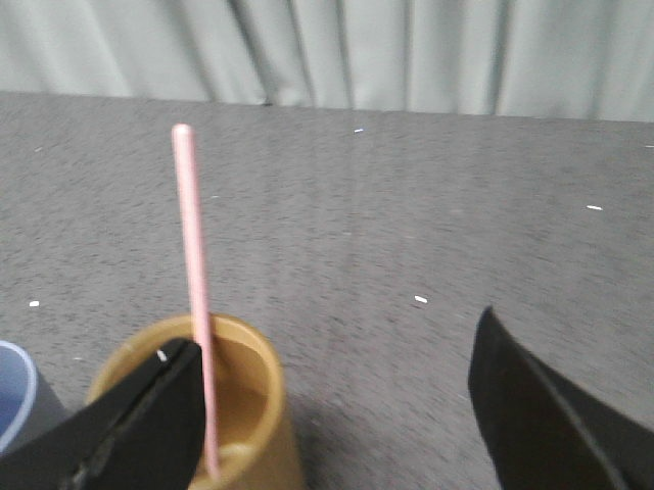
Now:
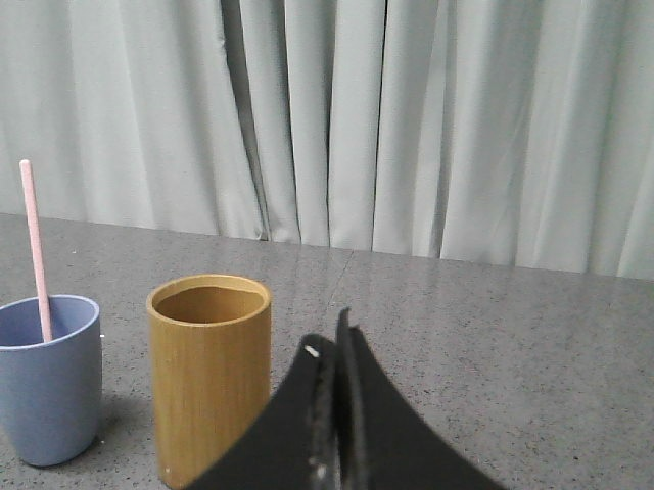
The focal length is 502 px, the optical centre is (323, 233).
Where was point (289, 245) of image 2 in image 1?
[301, 110]
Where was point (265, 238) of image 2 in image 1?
[269, 102]
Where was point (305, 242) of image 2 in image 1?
[320, 105]
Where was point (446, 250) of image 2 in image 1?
[506, 105]
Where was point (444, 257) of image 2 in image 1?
[502, 113]
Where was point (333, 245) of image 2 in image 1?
[357, 106]
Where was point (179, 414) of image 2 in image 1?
out of view
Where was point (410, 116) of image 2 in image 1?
out of view
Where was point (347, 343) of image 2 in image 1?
on the gripper
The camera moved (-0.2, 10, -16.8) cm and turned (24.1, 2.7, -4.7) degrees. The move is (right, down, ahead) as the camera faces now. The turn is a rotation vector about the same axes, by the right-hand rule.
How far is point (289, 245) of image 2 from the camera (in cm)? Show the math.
Same point in image 1: (301, 110)
Lens distortion: small
Without the rotation = (301, 110) rotated by (-24.1, -2.7, 4.7) degrees = (279, 322)
Disparity in y = 322 - 245 = 77 px
Pixels from centre = 322 - 233 = 89 px
Depth = (focal length · move down - pixels from centre · move ahead) / disparity = (502 · 10 - 89 · (-16.8)) / 77 = (5020 - (-1495.2)) / 77 = 6515.2 / 77 = 84.6 cm
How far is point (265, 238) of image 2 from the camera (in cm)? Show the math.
Same point in image 1: (269, 102)
Lens distortion: small
Without the rotation = (269, 102) rotated by (-24.1, -2.7, 4.7) degrees = (248, 312)
Disparity in y = 312 - 238 = 74 px
Pixels from centre = 312 - 233 = 79 px
Depth = (focal length · move down - pixels from centre · move ahead) / disparity = (502 · 10 - 79 · (-16.8)) / 74 = (5020 - (-1327.2)) / 74 = 6347.2 / 74 = 85.8 cm
